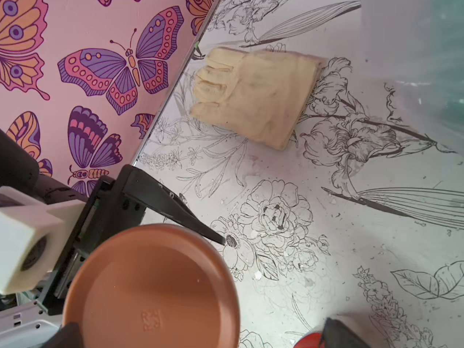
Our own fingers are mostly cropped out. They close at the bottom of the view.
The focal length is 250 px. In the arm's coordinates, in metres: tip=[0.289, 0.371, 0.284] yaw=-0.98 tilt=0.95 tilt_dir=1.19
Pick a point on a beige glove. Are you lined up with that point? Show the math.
Beige glove: pixel (252, 89)
Where the gripper would land if it went straight down: (210, 335)
Offset right in the image ≈ -0.094 m, ignoring height (the point only appears right of the landing spot because of the viewpoint)
Offset up in the image ≈ 0.300 m
Image right, in the arm's axes = (cos(yaw), sin(yaw)) = (cos(-0.98), sin(-0.98)) = (0.557, -0.830)
Image up, in the arm's axes = (-sin(yaw), cos(yaw)) = (0.830, 0.557)
Move = offset right * image right + offset up * image up = -0.094 * (0.557, -0.830) + 0.300 * (0.830, 0.557) = (0.197, 0.245) m
New position = tip + move = (0.289, 0.371) + (0.197, 0.245) = (0.486, 0.616) m
Length of the move = sqrt(0.197^2 + 0.245^2) = 0.314 m
Lined up (within 0.02 m)? 0.314 >= 0.02, so no
